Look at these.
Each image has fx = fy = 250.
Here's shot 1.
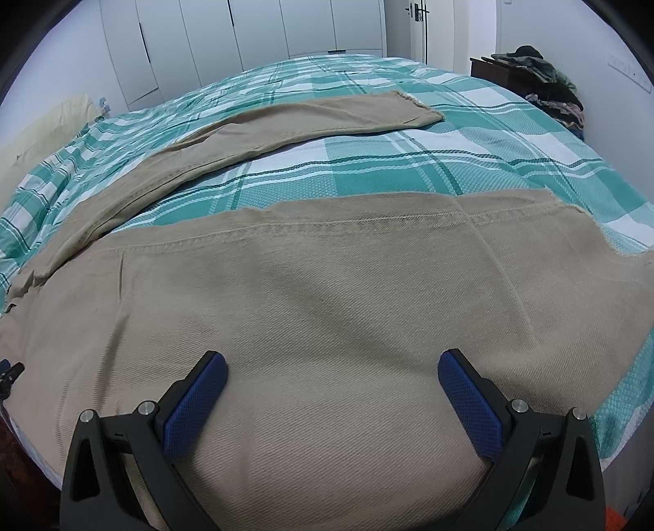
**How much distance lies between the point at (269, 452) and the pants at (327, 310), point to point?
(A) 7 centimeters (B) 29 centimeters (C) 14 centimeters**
A

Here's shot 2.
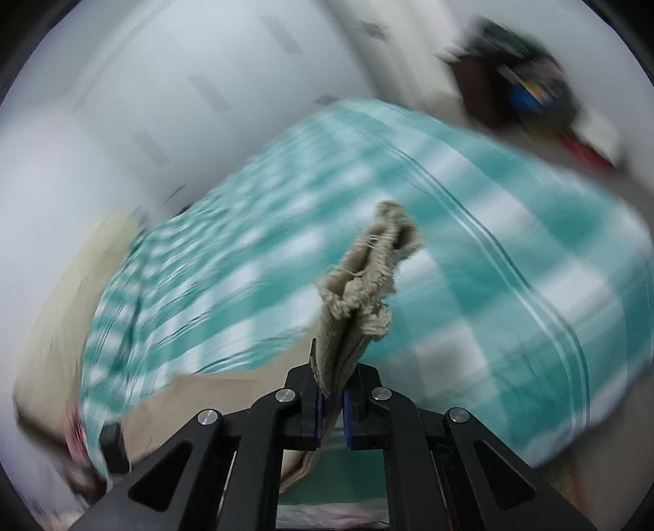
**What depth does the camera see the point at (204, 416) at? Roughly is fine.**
7 centimeters

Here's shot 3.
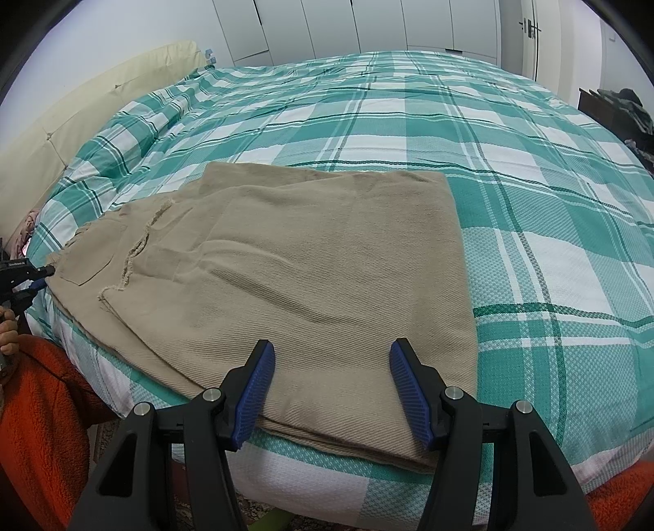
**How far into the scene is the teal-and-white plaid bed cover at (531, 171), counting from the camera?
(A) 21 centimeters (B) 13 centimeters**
A

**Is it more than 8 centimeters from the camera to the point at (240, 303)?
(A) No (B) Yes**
B

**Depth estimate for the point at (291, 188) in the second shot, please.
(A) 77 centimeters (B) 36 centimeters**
A

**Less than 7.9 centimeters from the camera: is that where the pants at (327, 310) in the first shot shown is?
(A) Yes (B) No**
B

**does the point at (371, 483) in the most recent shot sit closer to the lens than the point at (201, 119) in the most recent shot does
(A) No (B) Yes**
B

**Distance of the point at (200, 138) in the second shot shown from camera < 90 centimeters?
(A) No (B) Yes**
A

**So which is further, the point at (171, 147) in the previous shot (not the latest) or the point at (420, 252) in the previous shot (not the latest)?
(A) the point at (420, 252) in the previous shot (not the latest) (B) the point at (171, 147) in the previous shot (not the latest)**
B

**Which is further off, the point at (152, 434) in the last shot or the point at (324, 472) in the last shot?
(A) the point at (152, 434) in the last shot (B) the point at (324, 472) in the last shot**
B

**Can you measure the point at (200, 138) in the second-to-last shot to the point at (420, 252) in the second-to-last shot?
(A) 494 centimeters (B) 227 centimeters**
B

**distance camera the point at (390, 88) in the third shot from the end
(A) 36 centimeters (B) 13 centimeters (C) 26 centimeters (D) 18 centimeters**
A

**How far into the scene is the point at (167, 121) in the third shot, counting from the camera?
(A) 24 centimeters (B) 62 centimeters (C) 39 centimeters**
B

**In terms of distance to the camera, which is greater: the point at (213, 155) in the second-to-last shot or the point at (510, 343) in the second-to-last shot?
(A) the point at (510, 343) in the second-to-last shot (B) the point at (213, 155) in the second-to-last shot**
B

